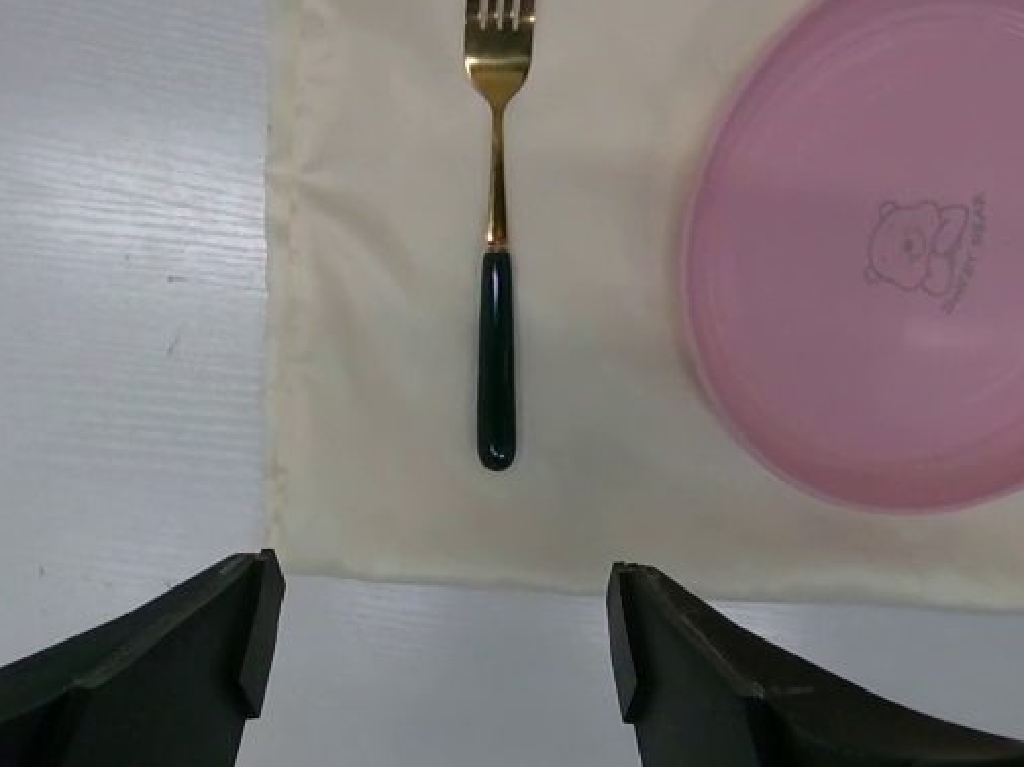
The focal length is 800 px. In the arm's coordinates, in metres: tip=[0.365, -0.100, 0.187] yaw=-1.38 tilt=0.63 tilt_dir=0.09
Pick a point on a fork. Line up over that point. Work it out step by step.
Fork: at (496, 72)
Spot straight below the gripper: (424, 420)
Offset right in the image ≈ 0.026 m
Offset up in the image ≈ 0.124 m
Image right, in the arm's axes = (cos(yaw), sin(yaw)) = (cos(-1.38), sin(-1.38)) = (0.190, -0.982)
Image up, in the arm's axes = (-sin(yaw), cos(yaw)) = (0.982, 0.190)
Move = offset right × image right + offset up × image up = 0.026 × (0.190, -0.982) + 0.124 × (0.982, 0.190) = (0.127, -0.002) m
New position = tip + move = (0.365, -0.100) + (0.127, -0.002) = (0.492, -0.102) m
Length of the move = √(0.127² + (-0.002)²) = 0.127 m
Lined up before the move (within 0.02 m)? 0.127 ≥ 0.02, so no
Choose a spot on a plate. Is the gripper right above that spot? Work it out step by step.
Plate: at (904, 282)
Spot straight below the gripper: (424, 420)
Offset right in the image ≈ 0.185 m
Offset up in the image ≈ 0.055 m
Image right, in the arm's axes = (cos(yaw), sin(yaw)) = (cos(-1.38), sin(-1.38)) = (0.190, -0.982)
Image up, in the arm's axes = (-sin(yaw), cos(yaw)) = (0.982, 0.190)
Move = offset right × image right + offset up × image up = 0.185 × (0.190, -0.982) + 0.055 × (0.982, 0.190) = (0.089, -0.171) m
New position = tip + move = (0.365, -0.100) + (0.089, -0.171) = (0.454, -0.271) m
Length of the move = √(0.089² + (-0.171)²) = 0.193 m
Lined up (within 0.02 m)? 0.193 ≥ 0.02, so no
